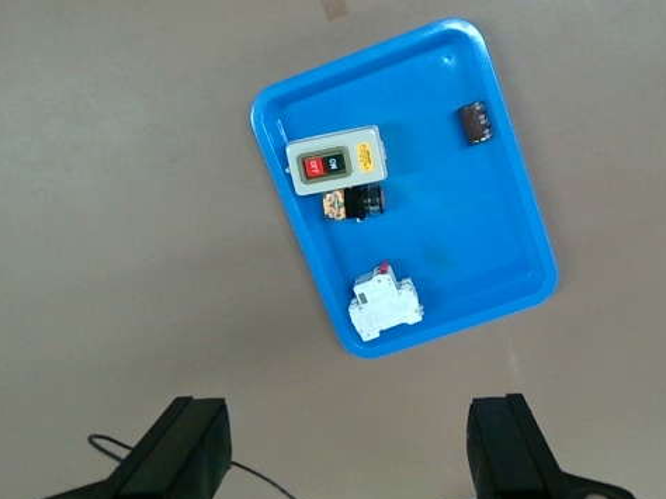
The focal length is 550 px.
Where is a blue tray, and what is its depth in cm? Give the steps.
Pixel: (461, 228)
Edges: (357, 52), (453, 332)
Span in the image = sqrt((453 - 357)^2 + (332 - 52)^2) = 296 px
Physical span ≈ 33.3 cm
Depth = focal length * physical span / span in the image = 550 * 33.3 / 296 = 61.9 cm
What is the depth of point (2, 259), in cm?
66.6
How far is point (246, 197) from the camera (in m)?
0.639
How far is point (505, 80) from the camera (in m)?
0.601
